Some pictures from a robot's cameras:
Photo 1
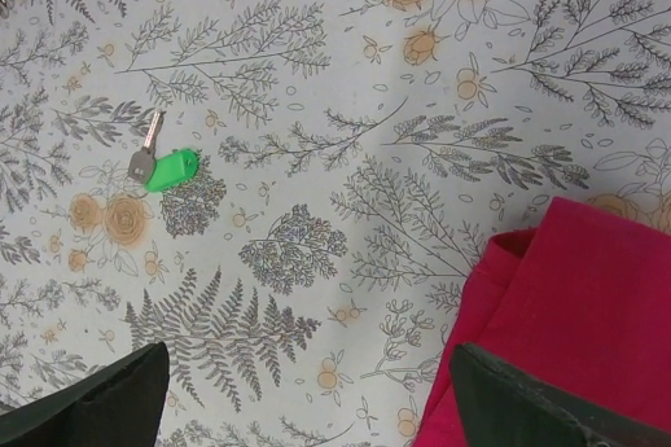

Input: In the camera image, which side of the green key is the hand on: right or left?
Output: right
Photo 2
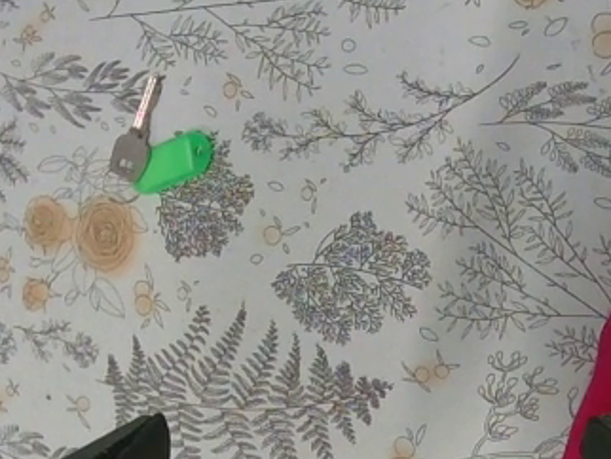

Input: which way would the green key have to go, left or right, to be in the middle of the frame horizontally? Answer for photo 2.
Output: right
